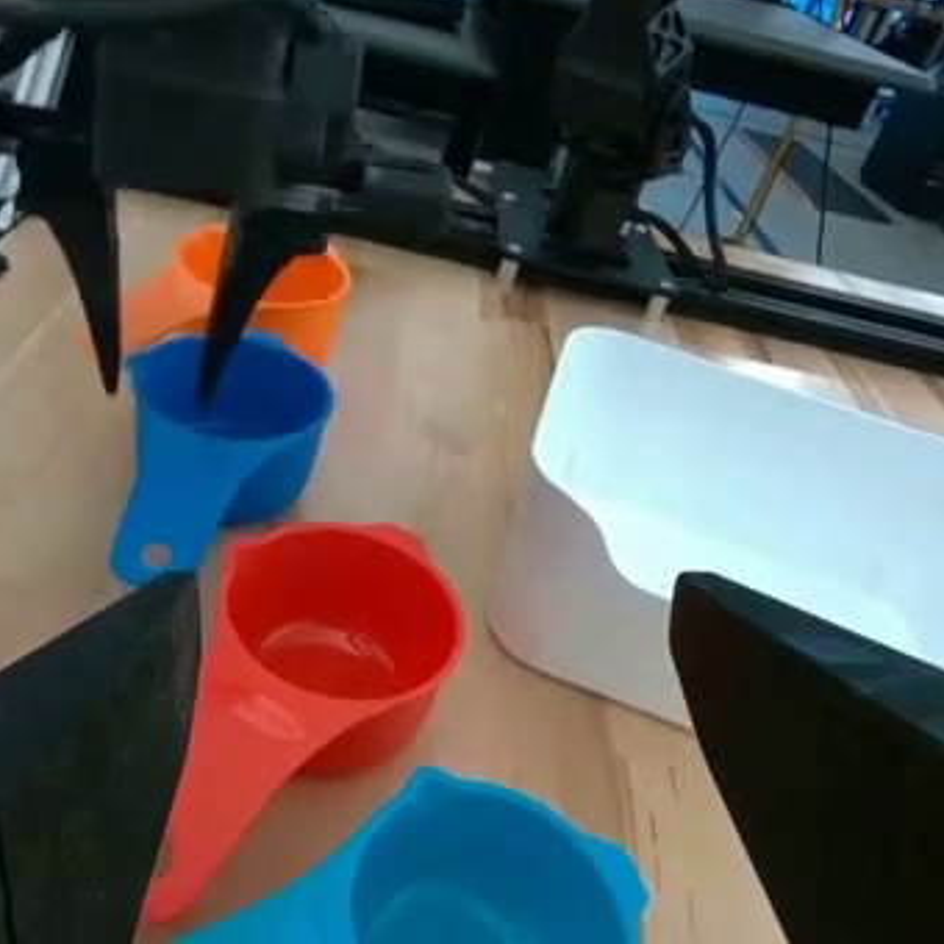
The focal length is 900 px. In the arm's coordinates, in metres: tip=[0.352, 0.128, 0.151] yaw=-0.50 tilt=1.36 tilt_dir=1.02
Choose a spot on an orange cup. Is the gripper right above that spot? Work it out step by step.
Orange cup: at (301, 306)
Spot straight below the gripper: below the image
Error right in the image ≈ -0.021 m
Error up in the image ≈ 0.312 m
Image right, in the arm's axes = (cos(yaw), sin(yaw)) = (cos(-0.50), sin(-0.50)) = (0.878, -0.479)
Image up, in the arm's axes = (-sin(yaw), cos(yaw)) = (0.479, 0.878)
Move = error right × image right + error up × image up = -0.021 × (0.878, -0.479) + 0.312 × (0.479, 0.878) = (0.131, 0.284) m
Goal = tip + move = (0.352, 0.128) + (0.131, 0.284) = (0.483, 0.412) m
Distance to move = √(0.131² + 0.284²) = 0.313 m
Lined up (within 0.02 m)? 0.313 ≥ 0.02, so no
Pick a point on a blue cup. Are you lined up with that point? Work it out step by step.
Blue cup: at (226, 448)
Spot straight below the gripper: below the image
Error right in the image ≈ -0.039 m
Error up in the image ≈ 0.178 m
Image right, in the arm's axes = (cos(yaw), sin(yaw)) = (cos(-0.50), sin(-0.50)) = (0.878, -0.479)
Image up, in the arm's axes = (-sin(yaw), cos(yaw)) = (0.479, 0.878)
Move = error right × image right + error up × image up = -0.039 × (0.878, -0.479) + 0.178 × (0.479, 0.878) = (0.051, 0.175) m
Goal = tip + move = (0.352, 0.128) + (0.051, 0.175) = (0.403, 0.303) m
Distance to move = √(0.051² + 0.175²) = 0.182 m
Lined up (within 0.02 m)? 0.182 ≥ 0.02, so no
